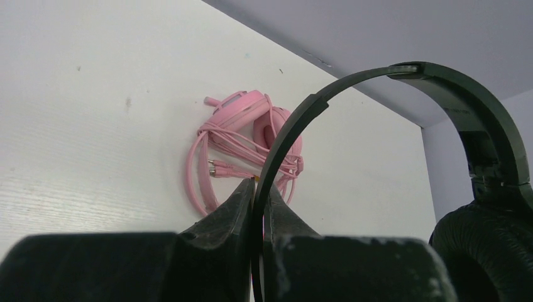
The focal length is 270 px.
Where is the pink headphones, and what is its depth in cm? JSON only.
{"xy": [245, 108], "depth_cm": 38.6}
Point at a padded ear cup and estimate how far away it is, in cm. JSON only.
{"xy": [482, 238], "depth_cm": 12.6}
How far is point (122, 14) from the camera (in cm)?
43.2
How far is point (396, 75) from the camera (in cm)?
11.3
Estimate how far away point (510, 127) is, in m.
0.115
